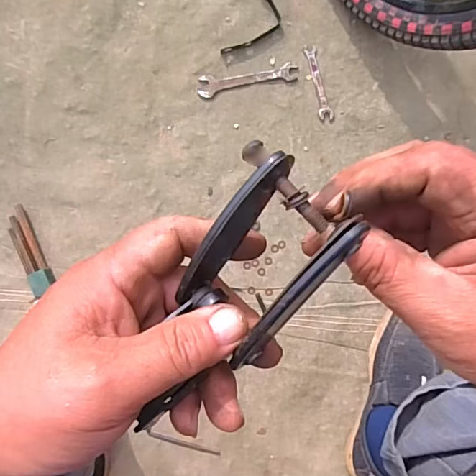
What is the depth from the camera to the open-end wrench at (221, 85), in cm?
68.7
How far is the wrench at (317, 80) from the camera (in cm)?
69.4
